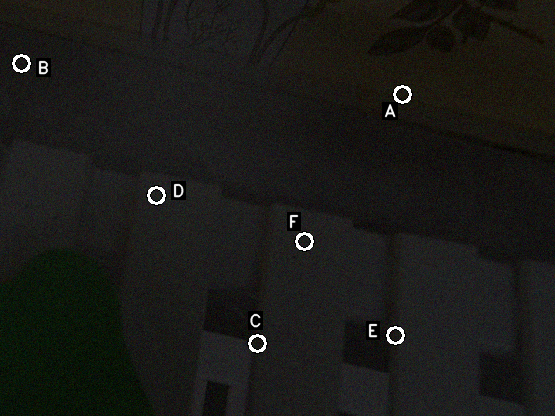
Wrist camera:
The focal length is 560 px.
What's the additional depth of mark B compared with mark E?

about 29.5 centimetres

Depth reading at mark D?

about 13.3 centimetres

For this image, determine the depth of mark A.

about 56.4 centimetres

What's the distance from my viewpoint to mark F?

about 14.2 centimetres

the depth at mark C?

about 13.1 centimetres

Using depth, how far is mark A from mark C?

about 46.3 centimetres

